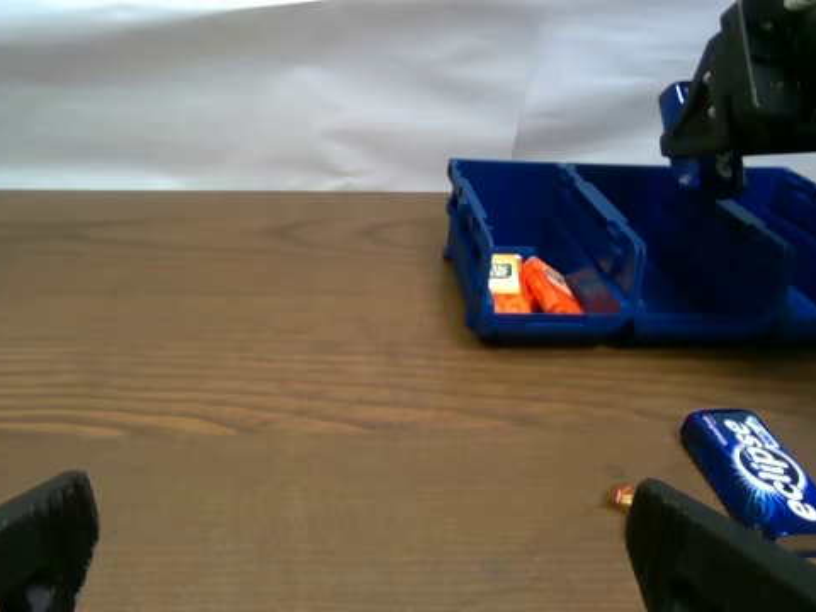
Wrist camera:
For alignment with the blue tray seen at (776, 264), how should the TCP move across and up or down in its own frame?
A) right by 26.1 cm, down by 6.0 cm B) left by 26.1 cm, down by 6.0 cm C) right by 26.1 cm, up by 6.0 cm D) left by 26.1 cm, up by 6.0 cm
A

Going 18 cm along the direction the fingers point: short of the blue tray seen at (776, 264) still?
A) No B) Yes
B

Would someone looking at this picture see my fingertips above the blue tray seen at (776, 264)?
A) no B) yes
A

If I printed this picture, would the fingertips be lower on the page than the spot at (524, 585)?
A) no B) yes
A

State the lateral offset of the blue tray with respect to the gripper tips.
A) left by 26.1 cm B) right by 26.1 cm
B

